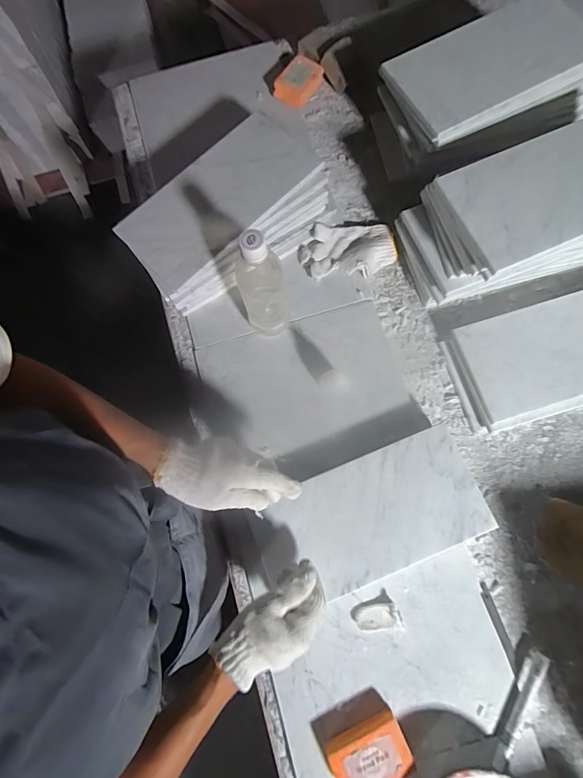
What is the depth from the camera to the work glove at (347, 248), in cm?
62.6
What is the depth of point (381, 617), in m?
0.489
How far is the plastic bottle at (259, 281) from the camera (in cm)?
51.1
